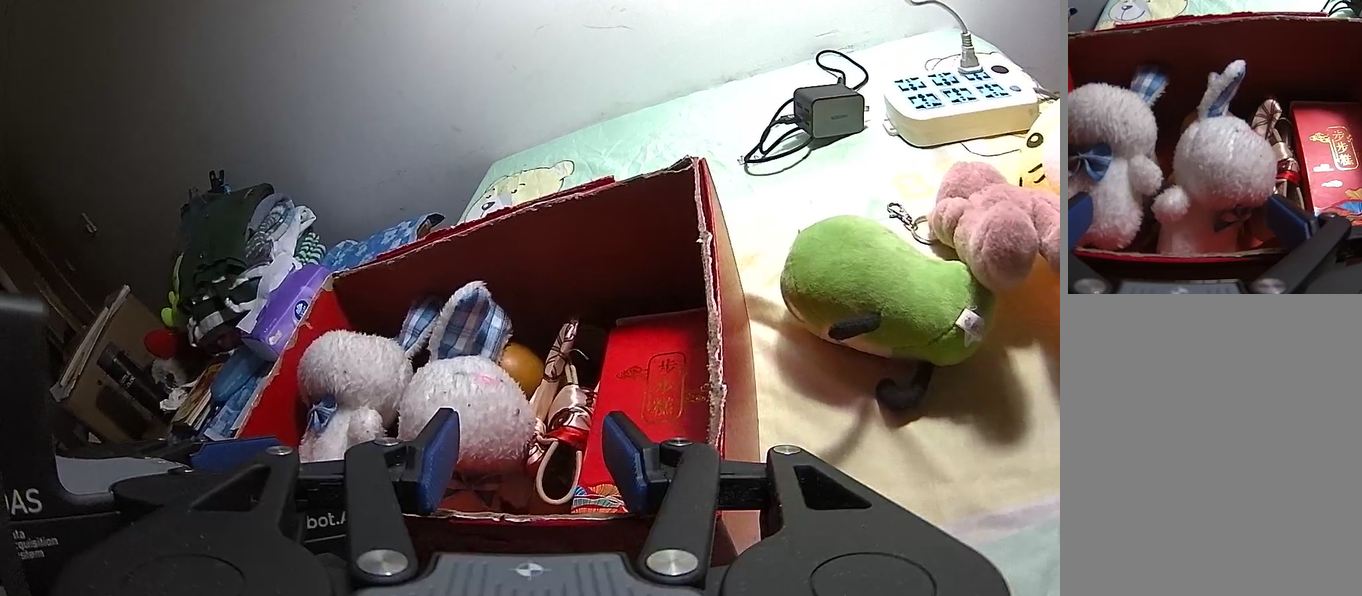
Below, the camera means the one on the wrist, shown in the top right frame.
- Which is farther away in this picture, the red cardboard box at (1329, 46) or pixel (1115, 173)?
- the red cardboard box at (1329, 46)
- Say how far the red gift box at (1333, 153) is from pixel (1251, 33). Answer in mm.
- 125 mm
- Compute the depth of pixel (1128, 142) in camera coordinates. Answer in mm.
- 193 mm
